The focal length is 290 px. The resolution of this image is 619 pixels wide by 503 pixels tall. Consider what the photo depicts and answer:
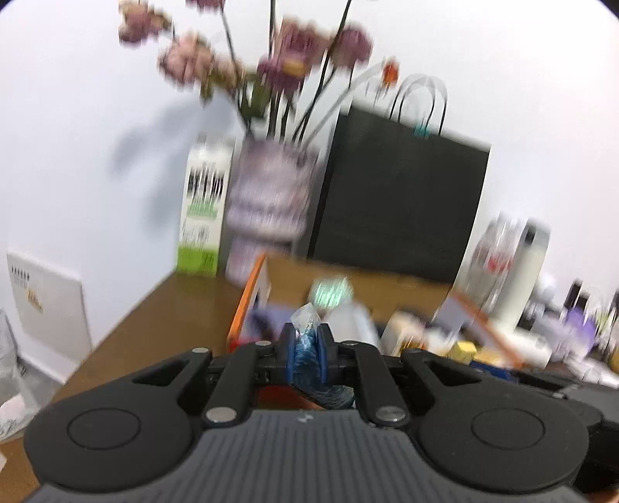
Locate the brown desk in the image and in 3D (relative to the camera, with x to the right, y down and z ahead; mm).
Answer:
(155, 310), at (-207, 69, 352)

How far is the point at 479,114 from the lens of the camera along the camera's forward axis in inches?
18.79

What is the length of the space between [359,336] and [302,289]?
0.632 feet

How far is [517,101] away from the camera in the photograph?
0.457m

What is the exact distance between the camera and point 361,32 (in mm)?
294

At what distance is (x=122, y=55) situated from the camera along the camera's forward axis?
433mm

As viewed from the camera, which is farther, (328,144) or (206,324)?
(328,144)

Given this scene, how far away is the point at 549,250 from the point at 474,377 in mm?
778

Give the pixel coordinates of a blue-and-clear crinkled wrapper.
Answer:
(306, 348)

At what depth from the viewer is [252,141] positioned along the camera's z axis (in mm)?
401

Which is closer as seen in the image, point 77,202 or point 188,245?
point 188,245

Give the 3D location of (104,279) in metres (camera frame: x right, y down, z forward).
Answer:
(-0.517, 0.051, 0.605)

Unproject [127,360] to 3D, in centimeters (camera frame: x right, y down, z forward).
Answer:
(-19.1, 10.8, 25.0)

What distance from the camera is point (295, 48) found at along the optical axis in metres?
0.274

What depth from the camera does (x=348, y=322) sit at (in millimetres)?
298

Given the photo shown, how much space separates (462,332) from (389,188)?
0.255 meters

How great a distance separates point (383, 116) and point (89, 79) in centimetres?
67.9

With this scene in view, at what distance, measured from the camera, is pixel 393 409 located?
0.061m

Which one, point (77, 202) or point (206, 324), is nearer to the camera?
point (206, 324)
